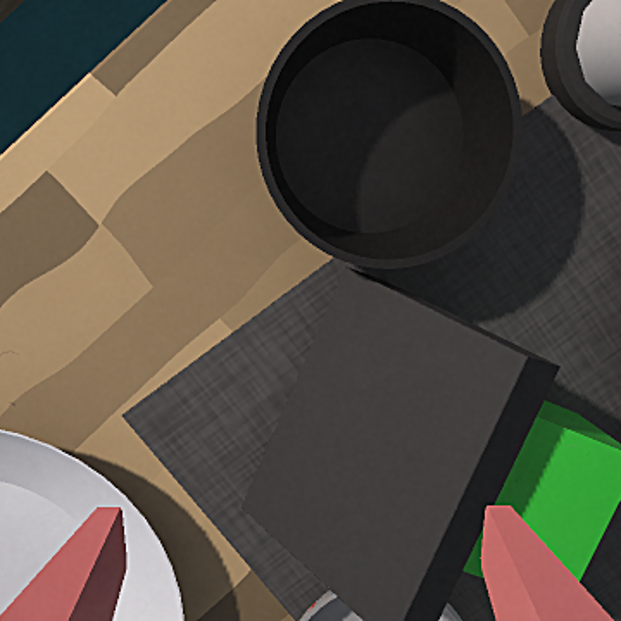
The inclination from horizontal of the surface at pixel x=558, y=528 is 0 deg.
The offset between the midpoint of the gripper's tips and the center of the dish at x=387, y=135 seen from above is 115 millimetres.
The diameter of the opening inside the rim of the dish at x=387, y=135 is 118 millimetres.
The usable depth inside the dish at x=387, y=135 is 53 millimetres.
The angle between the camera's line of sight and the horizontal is 78 deg.
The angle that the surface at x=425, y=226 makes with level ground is 80 deg.
